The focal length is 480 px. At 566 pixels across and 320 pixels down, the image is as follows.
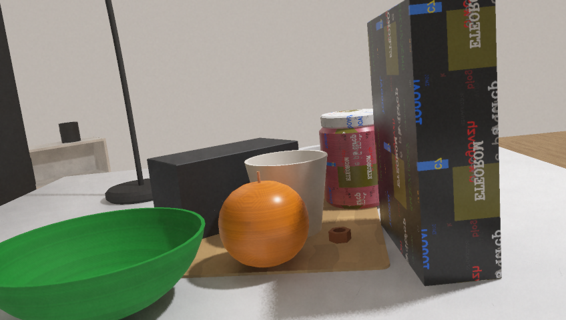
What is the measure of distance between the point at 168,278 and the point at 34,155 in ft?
5.905

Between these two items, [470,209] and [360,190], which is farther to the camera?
[360,190]

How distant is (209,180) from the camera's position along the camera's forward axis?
1.706 feet

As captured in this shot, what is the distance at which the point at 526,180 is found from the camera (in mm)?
635

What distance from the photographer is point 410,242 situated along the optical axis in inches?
15.53

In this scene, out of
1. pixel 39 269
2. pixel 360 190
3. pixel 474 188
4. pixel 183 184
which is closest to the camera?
pixel 474 188

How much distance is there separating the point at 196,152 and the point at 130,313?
262mm

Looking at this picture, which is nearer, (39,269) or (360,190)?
(39,269)

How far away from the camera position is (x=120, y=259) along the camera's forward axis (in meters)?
0.442

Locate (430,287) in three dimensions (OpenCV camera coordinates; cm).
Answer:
(11.2, 9.7, 36.3)

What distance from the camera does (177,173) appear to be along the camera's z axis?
49.8 centimetres

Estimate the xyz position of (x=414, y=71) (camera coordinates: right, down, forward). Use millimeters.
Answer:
(93, -62, 336)

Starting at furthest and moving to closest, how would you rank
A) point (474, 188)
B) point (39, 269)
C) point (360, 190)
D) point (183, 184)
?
point (360, 190), point (183, 184), point (39, 269), point (474, 188)

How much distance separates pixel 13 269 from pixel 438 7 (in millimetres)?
386

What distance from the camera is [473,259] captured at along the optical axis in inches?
14.20

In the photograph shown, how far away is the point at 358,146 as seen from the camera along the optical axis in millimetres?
555

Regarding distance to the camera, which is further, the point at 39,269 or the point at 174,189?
the point at 174,189

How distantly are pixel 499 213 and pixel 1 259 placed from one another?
0.391m

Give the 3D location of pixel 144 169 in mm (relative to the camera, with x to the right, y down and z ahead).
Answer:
(-300, 21, 1033)

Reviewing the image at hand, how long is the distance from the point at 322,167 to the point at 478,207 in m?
0.170

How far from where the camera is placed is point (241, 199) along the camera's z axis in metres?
0.403

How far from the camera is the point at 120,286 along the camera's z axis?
0.310m

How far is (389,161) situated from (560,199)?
0.790 ft
